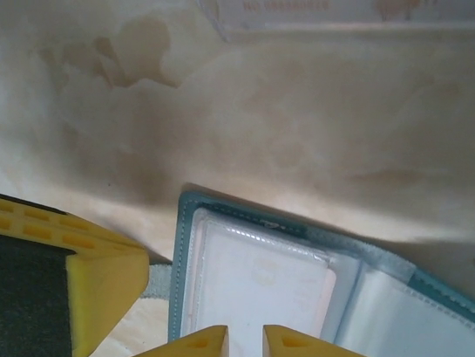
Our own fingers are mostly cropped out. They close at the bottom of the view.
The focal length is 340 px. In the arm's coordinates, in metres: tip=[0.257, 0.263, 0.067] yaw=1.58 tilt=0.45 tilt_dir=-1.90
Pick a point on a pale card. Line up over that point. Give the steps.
Pale card: at (266, 278)
Spot straight below the gripper: (293, 271)
Error right in the image ≈ -0.011 m
Error up in the image ≈ -0.005 m
Image right, in the arm's axes = (cos(yaw), sin(yaw)) = (cos(1.58), sin(1.58)) = (-0.009, 1.000)
Image up, in the arm's axes = (-sin(yaw), cos(yaw)) = (-1.000, -0.009)
Move = error right × image right + error up × image up = -0.011 × (-0.009, 1.000) + (-0.005) × (-1.000, -0.009) = (0.005, -0.011) m
Goal = tip + move = (0.257, 0.263) + (0.005, -0.011) = (0.262, 0.252) m
Distance to move = √(0.005² + (-0.011)²) = 0.012 m
Lined up before moving (within 0.02 m)? 0.012 < 0.02, so yes
